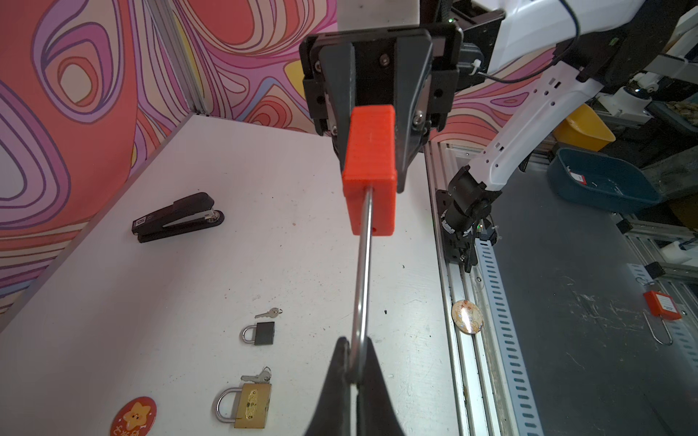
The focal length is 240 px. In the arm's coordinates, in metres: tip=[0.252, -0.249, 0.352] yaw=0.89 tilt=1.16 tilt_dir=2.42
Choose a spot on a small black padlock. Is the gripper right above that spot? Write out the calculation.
Small black padlock: pixel (260, 332)
Spot straight below the gripper: (348, 355)
Error right in the image ≈ -0.112 m
Error up in the image ≈ 0.097 m
Image right, in the arm's axes = (cos(yaw), sin(yaw)) = (cos(0.89), sin(0.89)) = (0.629, 0.777)
Image up, in the arm's axes = (-sin(yaw), cos(yaw)) = (-0.777, 0.629)
Move = error right × image right + error up × image up = -0.112 × (0.629, 0.777) + 0.097 × (-0.777, 0.629) = (-0.146, -0.026) m
Target = tip + move = (0.252, -0.249) + (-0.146, -0.026) = (0.106, -0.275) m
Length of the move = √((-0.146)² + (-0.026)²) = 0.148 m
Lined up (within 0.02 m)? 0.148 ≥ 0.02, so no
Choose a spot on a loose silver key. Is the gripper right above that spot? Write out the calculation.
Loose silver key: pixel (269, 313)
Spot straight below the gripper: (348, 355)
Error right in the image ≈ -0.105 m
Error up in the image ≈ 0.131 m
Image right, in the arm's axes = (cos(yaw), sin(yaw)) = (cos(0.89), sin(0.89)) = (0.629, 0.777)
Image up, in the arm's axes = (-sin(yaw), cos(yaw)) = (-0.777, 0.629)
Move = error right × image right + error up × image up = -0.105 × (0.629, 0.777) + 0.131 × (-0.777, 0.629) = (-0.168, 0.001) m
Target = tip + move = (0.252, -0.249) + (-0.168, 0.001) = (0.084, -0.248) m
Length of the move = √((-0.168)² + 0.001²) = 0.168 m
Lined up (within 0.02 m)? 0.168 ≥ 0.02, so no
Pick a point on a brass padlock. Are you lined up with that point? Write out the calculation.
Brass padlock: pixel (249, 405)
Spot straight below the gripper: (348, 355)
Error right in the image ≈ -0.106 m
Error up in the image ≈ 0.007 m (measured parallel to the ground, though from here the point appears below the landing spot)
Image right, in the arm's axes = (cos(yaw), sin(yaw)) = (cos(0.89), sin(0.89)) = (0.629, 0.777)
Image up, in the arm's axes = (-sin(yaw), cos(yaw)) = (-0.777, 0.629)
Move = error right × image right + error up × image up = -0.106 × (0.629, 0.777) + 0.007 × (-0.777, 0.629) = (-0.072, -0.078) m
Target = tip + move = (0.252, -0.249) + (-0.072, -0.078) = (0.180, -0.327) m
Length of the move = √((-0.072)² + (-0.078)²) = 0.106 m
Lined up (within 0.02 m)? 0.106 ≥ 0.02, so no
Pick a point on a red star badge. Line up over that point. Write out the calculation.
Red star badge: pixel (133, 415)
Spot straight below the gripper: (348, 355)
Error right in the image ≈ -0.258 m
Error up in the image ≈ -0.002 m
Image right, in the arm's axes = (cos(yaw), sin(yaw)) = (cos(0.89), sin(0.89)) = (0.629, 0.777)
Image up, in the arm's axes = (-sin(yaw), cos(yaw)) = (-0.777, 0.629)
Move = error right × image right + error up × image up = -0.258 × (0.629, 0.777) + (-0.002) × (-0.777, 0.629) = (-0.161, -0.202) m
Target = tip + move = (0.252, -0.249) + (-0.161, -0.202) = (0.091, -0.451) m
Length of the move = √((-0.161)² + (-0.202)²) = 0.258 m
Lined up already (within 0.02 m)? 0.258 ≥ 0.02, so no
